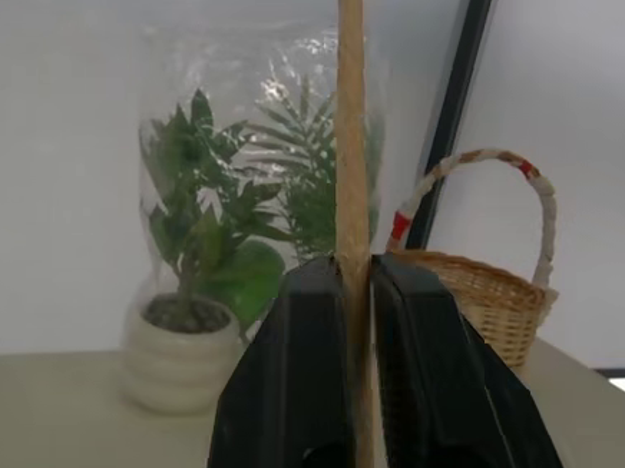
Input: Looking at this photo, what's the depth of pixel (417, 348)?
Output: Pixel (417, 348) has a depth from the camera of 70mm.
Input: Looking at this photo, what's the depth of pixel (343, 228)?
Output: Pixel (343, 228) has a depth from the camera of 102mm.
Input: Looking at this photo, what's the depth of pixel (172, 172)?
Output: Pixel (172, 172) has a depth from the camera of 464mm.
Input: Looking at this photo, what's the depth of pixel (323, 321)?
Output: Pixel (323, 321) has a depth from the camera of 72mm.
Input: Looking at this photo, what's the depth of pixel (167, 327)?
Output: Pixel (167, 327) has a depth from the camera of 472mm.
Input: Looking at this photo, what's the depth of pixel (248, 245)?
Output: Pixel (248, 245) has a depth from the camera of 491mm.
